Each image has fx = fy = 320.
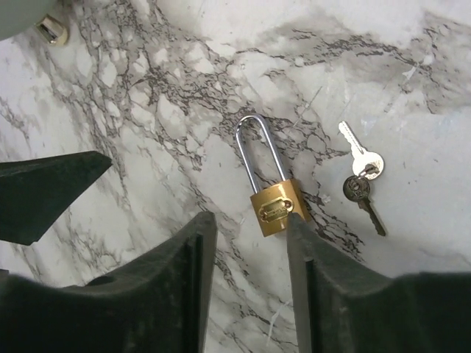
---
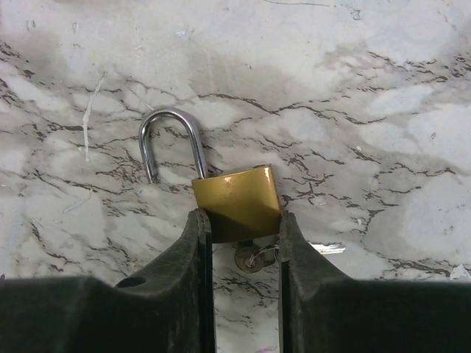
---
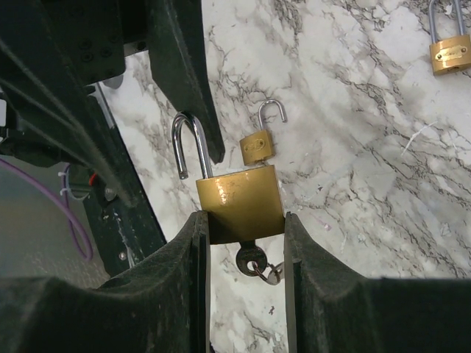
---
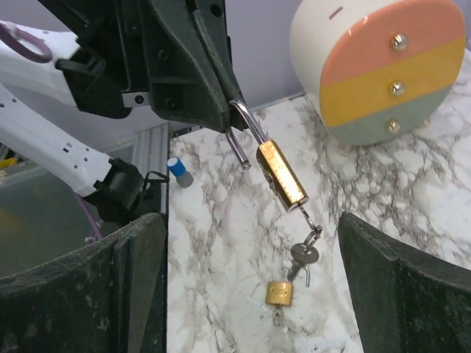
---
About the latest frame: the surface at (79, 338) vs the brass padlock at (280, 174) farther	the brass padlock at (280, 174)
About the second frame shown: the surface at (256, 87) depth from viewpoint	5.7 inches
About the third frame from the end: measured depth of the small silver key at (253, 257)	5.9 inches
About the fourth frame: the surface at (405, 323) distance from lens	2.9 inches
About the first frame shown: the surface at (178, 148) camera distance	9.5 inches
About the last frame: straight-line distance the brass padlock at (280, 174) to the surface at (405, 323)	3.2 inches
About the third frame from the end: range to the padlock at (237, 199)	5.6 inches
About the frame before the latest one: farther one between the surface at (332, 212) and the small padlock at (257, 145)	the small padlock at (257, 145)
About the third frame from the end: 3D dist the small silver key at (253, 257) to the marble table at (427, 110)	4.1 inches
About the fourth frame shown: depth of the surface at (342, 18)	16.7 inches
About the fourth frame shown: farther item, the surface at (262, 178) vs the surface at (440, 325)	the surface at (262, 178)
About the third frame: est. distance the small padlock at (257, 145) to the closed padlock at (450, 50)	7.8 inches
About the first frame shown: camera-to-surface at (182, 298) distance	3.5 inches
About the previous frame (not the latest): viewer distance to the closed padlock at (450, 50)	9.8 inches
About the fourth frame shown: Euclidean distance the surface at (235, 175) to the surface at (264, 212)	4.4 inches
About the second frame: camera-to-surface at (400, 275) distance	6.0 inches
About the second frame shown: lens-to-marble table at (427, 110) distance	5.4 inches
